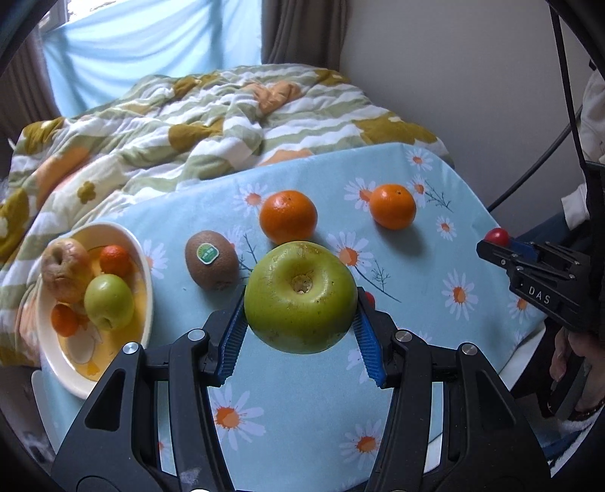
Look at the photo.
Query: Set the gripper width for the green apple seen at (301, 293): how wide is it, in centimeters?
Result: 4.7
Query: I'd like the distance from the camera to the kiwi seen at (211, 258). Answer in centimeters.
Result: 19.6
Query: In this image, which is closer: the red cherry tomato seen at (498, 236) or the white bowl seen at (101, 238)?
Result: red cherry tomato
